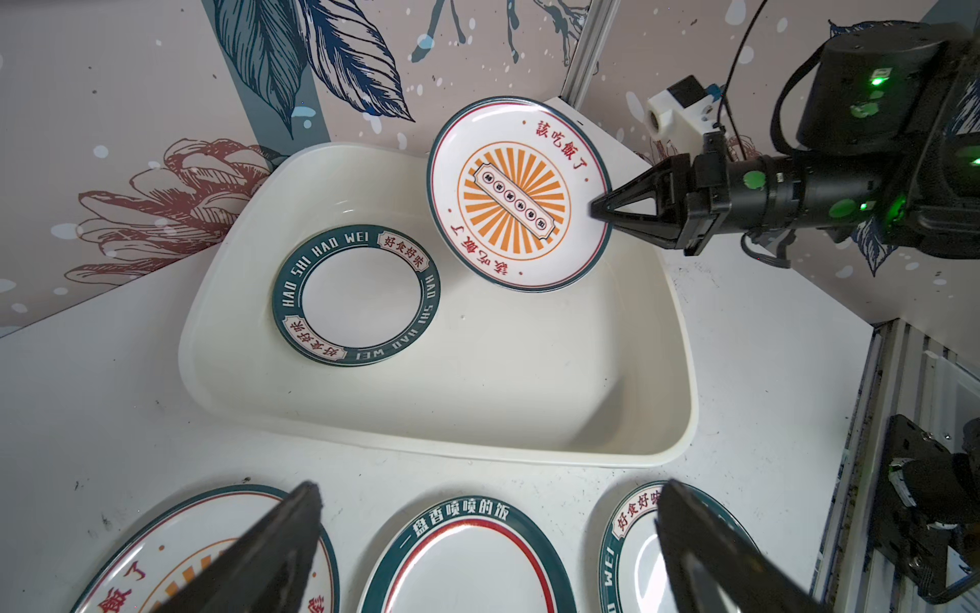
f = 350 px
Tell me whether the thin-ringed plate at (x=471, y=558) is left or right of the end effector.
From what I can see, left.
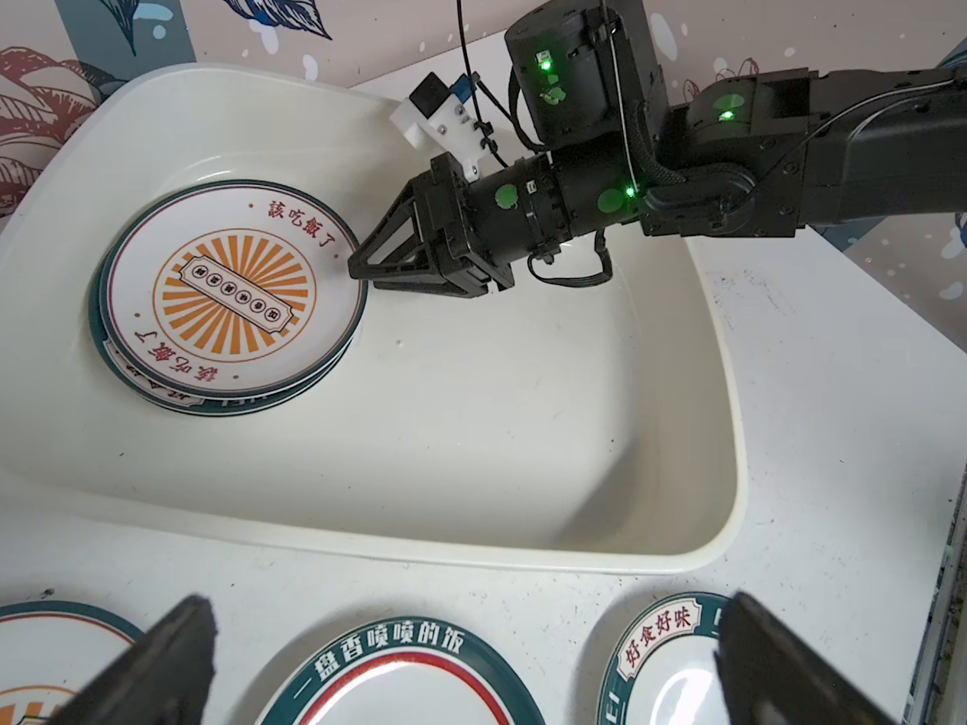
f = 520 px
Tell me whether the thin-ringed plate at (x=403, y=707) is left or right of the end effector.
From what I can see, left.
